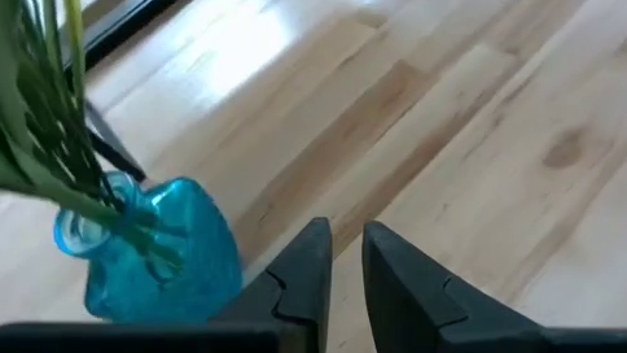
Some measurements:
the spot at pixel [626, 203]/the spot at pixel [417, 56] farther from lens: the spot at pixel [417, 56]
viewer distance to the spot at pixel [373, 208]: 11.7 inches
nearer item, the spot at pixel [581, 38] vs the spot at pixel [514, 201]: the spot at pixel [514, 201]
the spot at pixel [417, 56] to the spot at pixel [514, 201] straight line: 6.1 inches
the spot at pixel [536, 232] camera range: 10.0 inches
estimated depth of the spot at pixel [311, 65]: 15.4 inches
